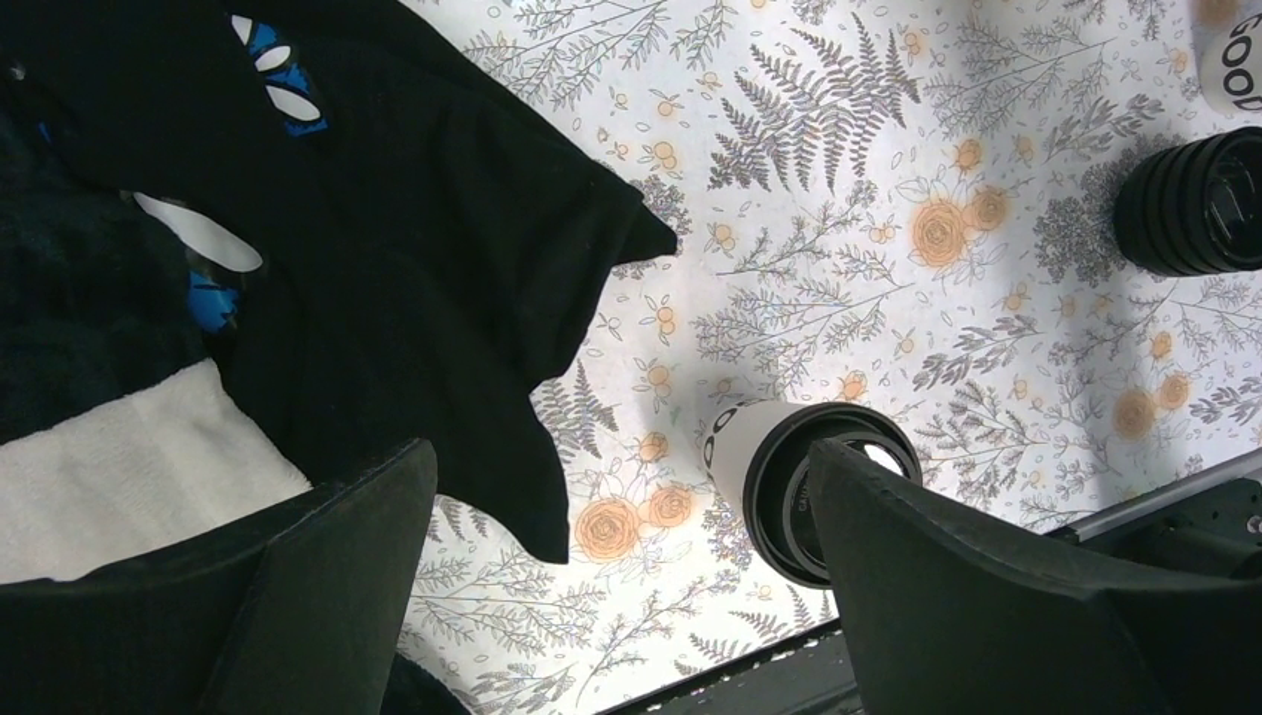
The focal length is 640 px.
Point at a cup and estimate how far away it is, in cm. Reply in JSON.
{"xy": [1189, 197], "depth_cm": 40.4}
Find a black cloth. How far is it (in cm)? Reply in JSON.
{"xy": [98, 331], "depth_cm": 23.9}
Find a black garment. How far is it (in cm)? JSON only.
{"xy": [439, 227], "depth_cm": 32.0}
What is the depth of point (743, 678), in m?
0.424
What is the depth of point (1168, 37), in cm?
45.3
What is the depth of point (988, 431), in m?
0.451
